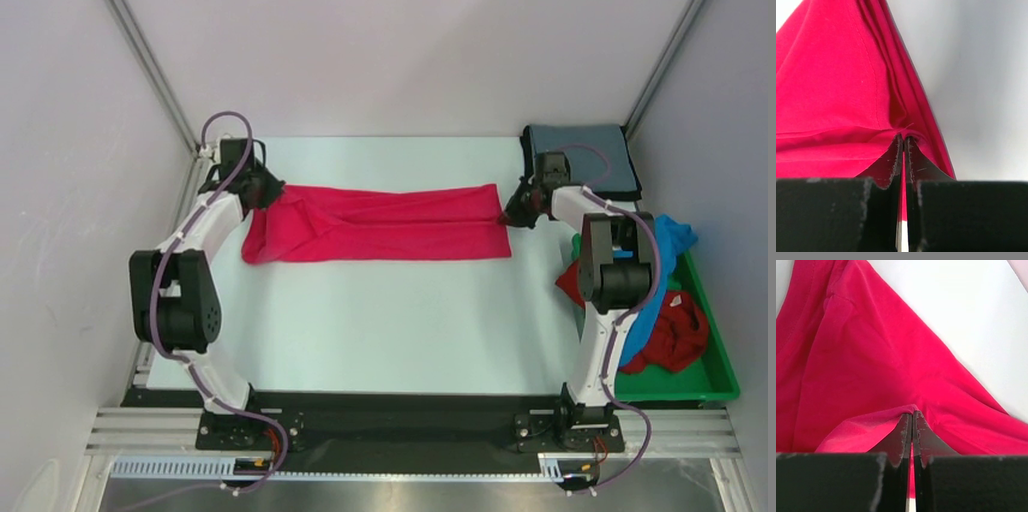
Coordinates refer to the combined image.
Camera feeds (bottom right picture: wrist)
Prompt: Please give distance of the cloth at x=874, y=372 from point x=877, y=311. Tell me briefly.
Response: About 6.8 cm, straight-line.

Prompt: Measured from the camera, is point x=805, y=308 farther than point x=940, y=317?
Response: no

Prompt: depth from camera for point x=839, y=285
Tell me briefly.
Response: Somewhere near 20.8 cm.

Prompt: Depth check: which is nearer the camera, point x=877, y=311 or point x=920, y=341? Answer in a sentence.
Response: The closer one is point x=877, y=311.

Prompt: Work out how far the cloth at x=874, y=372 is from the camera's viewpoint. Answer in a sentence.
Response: The cloth at x=874, y=372 sits about 25.8 cm away.

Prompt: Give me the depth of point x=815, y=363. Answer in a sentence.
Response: I'd say 22.7 cm.

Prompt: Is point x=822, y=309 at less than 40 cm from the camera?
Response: yes

